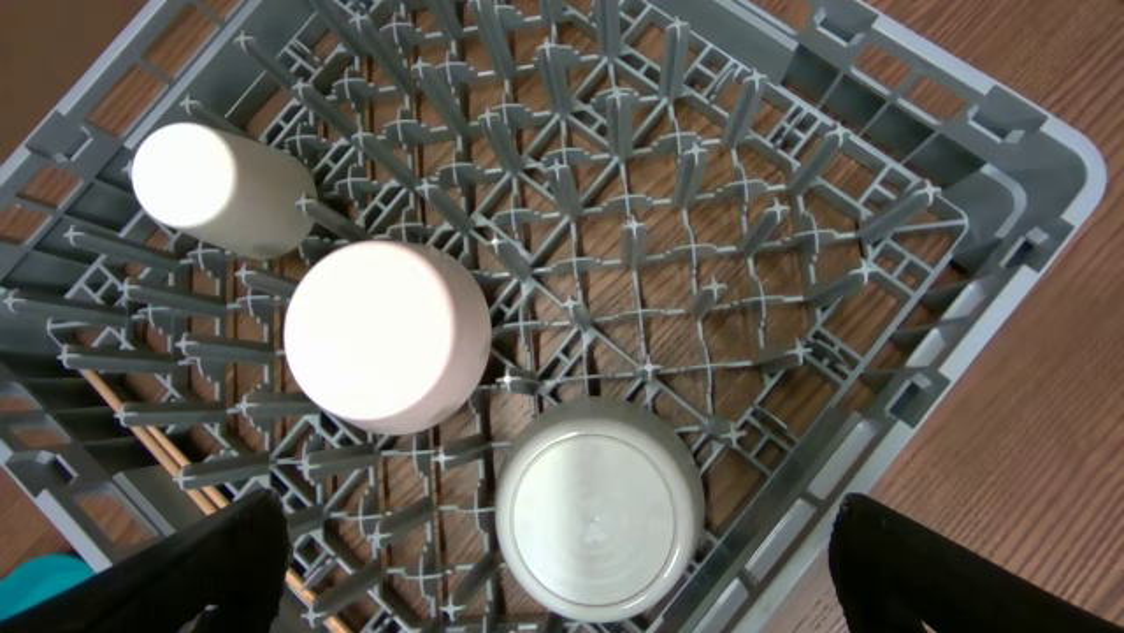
3 centimetres wide hole, the small white cup at 220,185 pass or not
(yes/no)
No
